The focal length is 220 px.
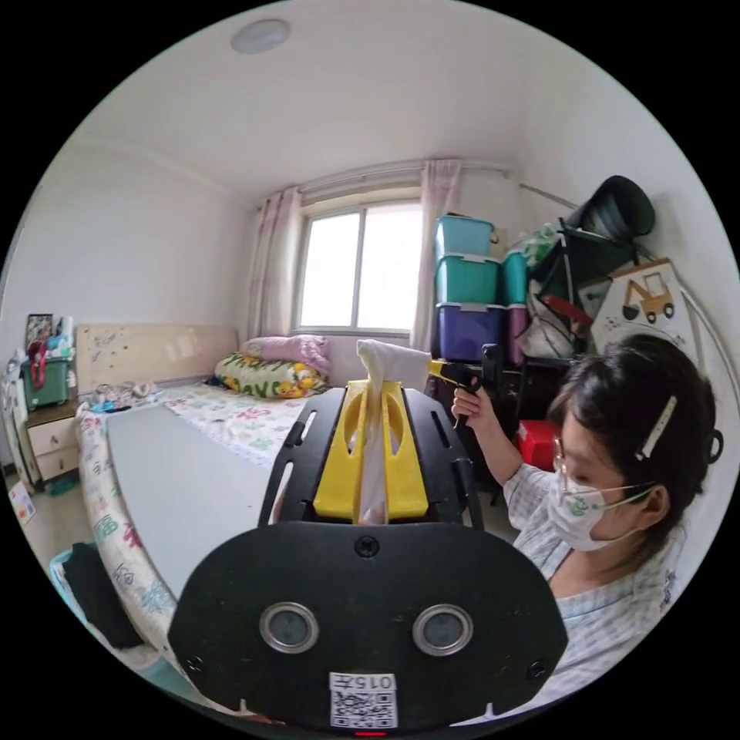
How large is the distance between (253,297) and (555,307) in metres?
3.391

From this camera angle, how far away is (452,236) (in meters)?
1.430

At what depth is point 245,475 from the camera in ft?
2.295

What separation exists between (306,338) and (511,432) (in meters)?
2.052

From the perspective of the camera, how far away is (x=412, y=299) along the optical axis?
2.490 metres

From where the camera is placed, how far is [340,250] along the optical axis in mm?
2756

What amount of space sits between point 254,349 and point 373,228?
2.213m

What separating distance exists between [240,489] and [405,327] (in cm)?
234.5

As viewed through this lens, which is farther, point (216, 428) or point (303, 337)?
point (303, 337)

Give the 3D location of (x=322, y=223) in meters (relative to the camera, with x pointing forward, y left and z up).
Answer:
(2.812, 0.771, 2.373)

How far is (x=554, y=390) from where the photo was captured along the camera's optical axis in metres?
1.189

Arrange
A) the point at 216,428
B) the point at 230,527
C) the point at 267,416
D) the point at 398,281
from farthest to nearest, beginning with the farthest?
the point at 398,281, the point at 267,416, the point at 216,428, the point at 230,527

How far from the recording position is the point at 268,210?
2576 millimetres

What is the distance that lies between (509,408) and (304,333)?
8.479 ft

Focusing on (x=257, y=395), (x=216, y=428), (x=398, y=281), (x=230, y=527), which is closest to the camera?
(x=230, y=527)

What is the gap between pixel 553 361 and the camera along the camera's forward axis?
862 millimetres

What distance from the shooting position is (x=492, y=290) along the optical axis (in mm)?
1412

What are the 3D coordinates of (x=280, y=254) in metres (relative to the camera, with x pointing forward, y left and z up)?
(2.600, 1.295, 1.706)

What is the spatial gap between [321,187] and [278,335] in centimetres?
233.4

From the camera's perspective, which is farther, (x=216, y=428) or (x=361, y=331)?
(x=361, y=331)

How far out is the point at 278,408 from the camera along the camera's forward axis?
5.473 ft

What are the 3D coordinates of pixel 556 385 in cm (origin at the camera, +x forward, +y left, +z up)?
(118.1, -129.0, -6.7)

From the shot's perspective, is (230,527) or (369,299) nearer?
(230,527)
